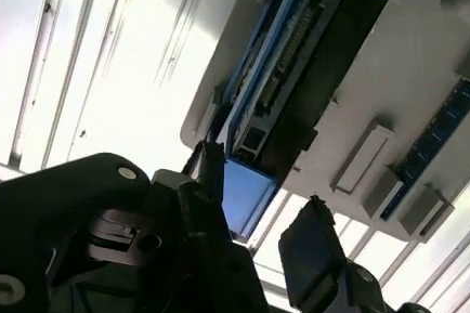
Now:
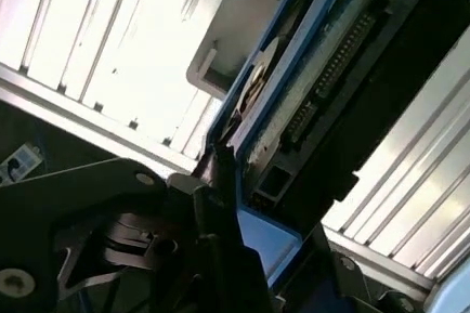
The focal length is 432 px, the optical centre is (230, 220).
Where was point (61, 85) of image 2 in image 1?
[13, 155]
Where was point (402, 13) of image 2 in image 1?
moved
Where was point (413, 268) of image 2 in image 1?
out of view
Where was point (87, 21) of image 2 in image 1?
[37, 70]
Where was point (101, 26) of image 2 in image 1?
[57, 76]
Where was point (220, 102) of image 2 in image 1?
hidden
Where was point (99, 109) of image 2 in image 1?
hidden
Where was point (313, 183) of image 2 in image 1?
moved
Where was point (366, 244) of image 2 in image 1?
out of view
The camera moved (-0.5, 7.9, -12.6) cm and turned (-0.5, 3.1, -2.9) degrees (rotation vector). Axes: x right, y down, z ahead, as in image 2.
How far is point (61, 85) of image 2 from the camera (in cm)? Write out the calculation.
Same point in image 1: (13, 155)
Lens distortion: small
Corrected for the turn = (13, 155) rotated by (0.5, -3.1, 2.9) degrees = (-14, 137)
Parallax in x = -14 − 61 = -75 px
Pixels from centre = -14 − 230 = -244 px
Depth = (focal length × move right − pixels from centre × move ahead) ÷ parallax = (432 × (-0.5) − (-244) × (-12.6)) ÷ (-75) = (-216 − 3074.4) ÷ (-75) = -3290.4 ÷ (-75) = 43.9 cm
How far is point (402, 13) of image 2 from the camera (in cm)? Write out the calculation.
Same point in image 1: it moved, so can't triangulate
Estimated depth ≈ 9.6 cm
